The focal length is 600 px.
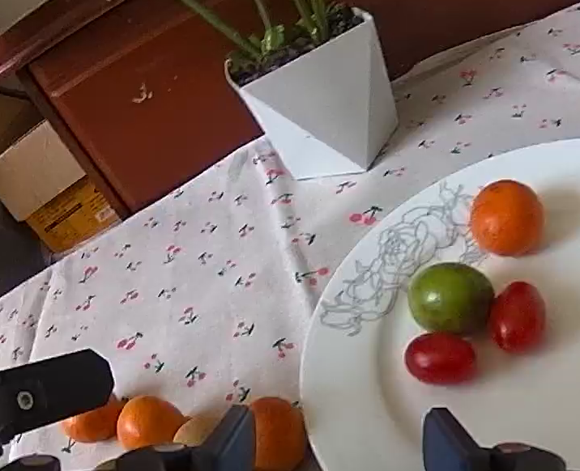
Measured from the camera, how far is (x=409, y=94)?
41.3 cm

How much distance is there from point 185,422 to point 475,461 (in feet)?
0.559

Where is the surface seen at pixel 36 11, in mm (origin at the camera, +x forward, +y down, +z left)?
(352, -148, 167)

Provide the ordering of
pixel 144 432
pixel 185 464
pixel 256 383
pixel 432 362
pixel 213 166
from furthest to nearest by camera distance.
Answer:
1. pixel 213 166
2. pixel 256 383
3. pixel 144 432
4. pixel 432 362
5. pixel 185 464

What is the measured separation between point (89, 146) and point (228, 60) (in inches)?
5.02

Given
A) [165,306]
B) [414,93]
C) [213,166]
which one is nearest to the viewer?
[165,306]

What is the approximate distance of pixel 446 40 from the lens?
419 mm

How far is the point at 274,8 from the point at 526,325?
0.283 meters

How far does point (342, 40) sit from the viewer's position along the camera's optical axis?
12.58 inches

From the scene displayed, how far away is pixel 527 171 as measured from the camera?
0.267m

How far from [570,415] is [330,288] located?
0.398ft

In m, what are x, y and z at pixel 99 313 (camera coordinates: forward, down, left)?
(0.374, 0.049, 0.124)

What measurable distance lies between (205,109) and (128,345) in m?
0.180

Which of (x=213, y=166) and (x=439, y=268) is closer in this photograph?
(x=439, y=268)

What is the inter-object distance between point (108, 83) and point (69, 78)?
2.9cm

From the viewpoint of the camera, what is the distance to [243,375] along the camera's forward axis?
10.66 inches

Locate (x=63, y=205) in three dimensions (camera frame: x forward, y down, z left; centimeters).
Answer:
(59.7, -3.3, 23.5)

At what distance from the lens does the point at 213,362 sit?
11.31 inches

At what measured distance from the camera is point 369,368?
0.229m

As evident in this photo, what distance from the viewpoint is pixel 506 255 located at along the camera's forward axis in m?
0.237

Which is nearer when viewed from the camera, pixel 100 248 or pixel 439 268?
pixel 439 268

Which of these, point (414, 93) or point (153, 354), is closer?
point (153, 354)

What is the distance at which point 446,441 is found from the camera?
103 mm
